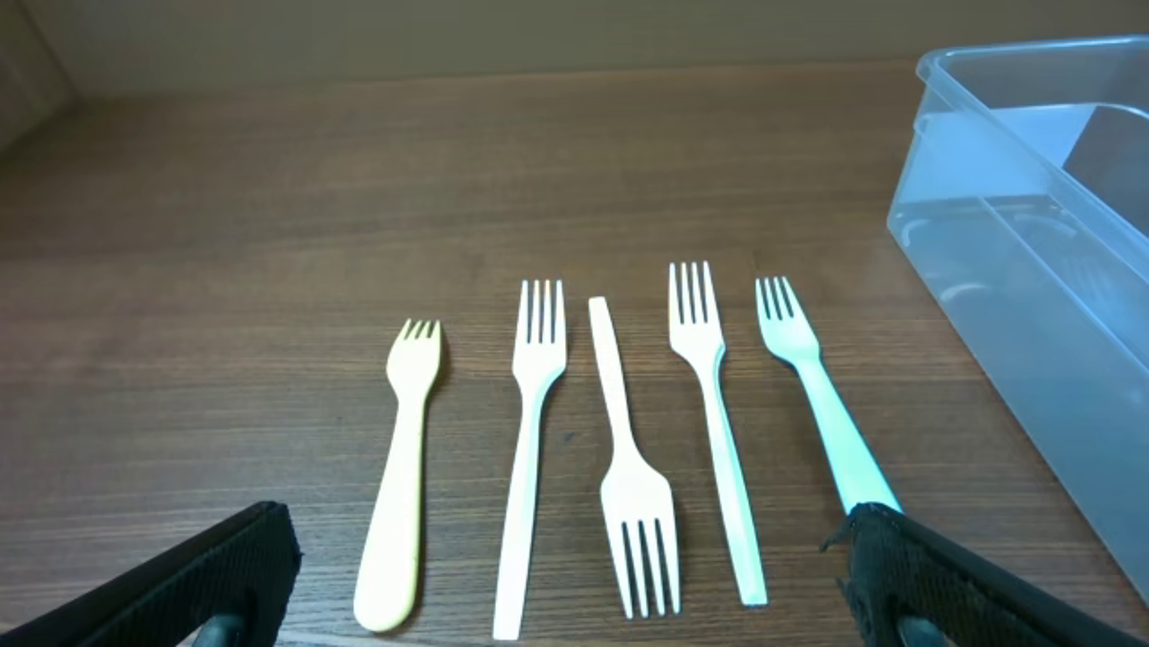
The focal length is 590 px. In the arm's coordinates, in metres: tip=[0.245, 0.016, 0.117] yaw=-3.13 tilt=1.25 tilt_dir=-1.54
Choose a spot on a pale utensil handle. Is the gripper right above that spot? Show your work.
Pale utensil handle: at (388, 567)
Where the gripper would land: below the picture
Offset right in the picture ≈ -0.077 m
Offset up in the picture ≈ 0.048 m
Picture right, in the arm's axes = (cos(yaw), sin(yaw)) = (cos(-3.13), sin(-3.13)) = (-1.000, -0.012)
Picture up, in the arm's axes = (-sin(yaw), cos(yaw)) = (0.012, -1.000)
Move = offset right × picture right + offset up × picture up = -0.077 × (-1.000, -0.012) + 0.048 × (0.012, -1.000) = (0.078, -0.047) m
Goal = tip + move = (0.245, 0.016) + (0.078, -0.047) = (0.323, -0.031) m
Distance to move = √(0.078² + (-0.047)²) = 0.091 m
Lined up (within 0.02 m)? 0.091 ≥ 0.02, so no
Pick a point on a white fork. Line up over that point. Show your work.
White fork: at (695, 326)
Where the gripper would land: below the picture
Offset right in the picture ≈ 0.056 m
Offset up in the picture ≈ 0.172 m
Picture right, in the arm's axes = (cos(yaw), sin(yaw)) = (cos(-3.13), sin(-3.13)) = (-1.000, -0.012)
Picture up, in the arm's axes = (-sin(yaw), cos(yaw)) = (0.012, -1.000)
Move = offset right × picture right + offset up × picture up = 0.056 × (-1.000, -0.012) + 0.172 × (0.012, -1.000) = (-0.054, -0.173) m
Goal = tip + move = (0.245, 0.016) + (-0.054, -0.173) = (0.191, -0.157) m
Distance to move = √((-0.054)² + (-0.173)²) = 0.181 m
Lined up to begin with (within 0.02 m)? 0.181 ≥ 0.02, so no
